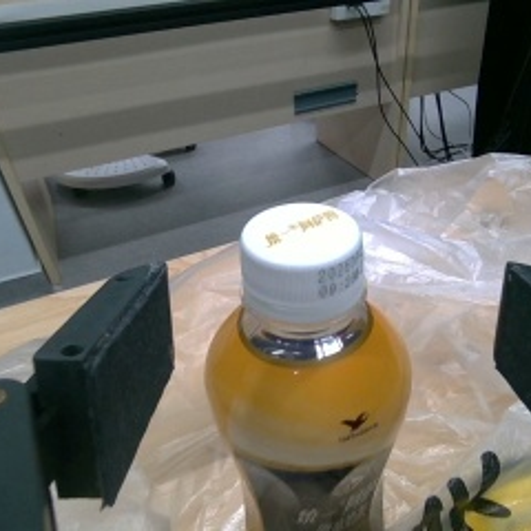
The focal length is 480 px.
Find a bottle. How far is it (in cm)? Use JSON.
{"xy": [308, 366], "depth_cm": 11.7}
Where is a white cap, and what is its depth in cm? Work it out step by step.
Pixel: (302, 237)
Endpoints: (242, 263), (361, 263)
Size in pixels = 361 - 242 = 119 px
True size: about 2.8 cm
Distance = focal length * true size / size in pixels = 480 * 2.8 / 119 = 11.3 cm
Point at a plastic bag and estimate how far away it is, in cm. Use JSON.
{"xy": [454, 217], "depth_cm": 24.0}
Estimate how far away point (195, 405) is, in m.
0.240
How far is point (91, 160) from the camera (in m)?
1.262
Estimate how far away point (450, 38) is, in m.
1.521
